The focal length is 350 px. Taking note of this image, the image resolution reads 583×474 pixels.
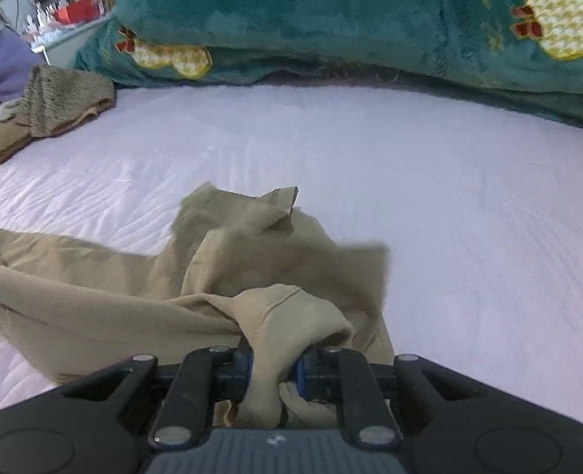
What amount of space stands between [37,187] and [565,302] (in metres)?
0.776

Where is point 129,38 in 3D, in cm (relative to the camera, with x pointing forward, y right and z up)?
(64.7, -36.7, 46.8)

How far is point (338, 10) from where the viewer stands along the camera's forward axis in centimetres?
50.4

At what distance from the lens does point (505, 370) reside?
0.232 metres

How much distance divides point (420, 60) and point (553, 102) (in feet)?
0.960

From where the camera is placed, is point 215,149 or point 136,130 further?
point 136,130

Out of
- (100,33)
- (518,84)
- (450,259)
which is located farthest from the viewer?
(100,33)

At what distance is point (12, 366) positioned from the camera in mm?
233

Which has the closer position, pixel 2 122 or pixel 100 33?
pixel 2 122

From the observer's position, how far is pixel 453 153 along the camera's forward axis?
1.481 ft

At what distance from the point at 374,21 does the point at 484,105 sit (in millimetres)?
262

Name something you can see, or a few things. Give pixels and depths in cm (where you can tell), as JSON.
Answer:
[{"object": "green blanket", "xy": [372, 17], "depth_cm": 49.9}, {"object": "garment", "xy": [101, 293]}]

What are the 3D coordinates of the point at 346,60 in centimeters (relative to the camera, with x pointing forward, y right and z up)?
(58.0, 10.3, 32.7)

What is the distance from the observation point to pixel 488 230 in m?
0.343

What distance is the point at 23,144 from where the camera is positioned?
0.615m

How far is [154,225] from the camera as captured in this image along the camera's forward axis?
1.269 feet

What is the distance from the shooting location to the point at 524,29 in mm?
427

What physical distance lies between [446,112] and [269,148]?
1.060 feet
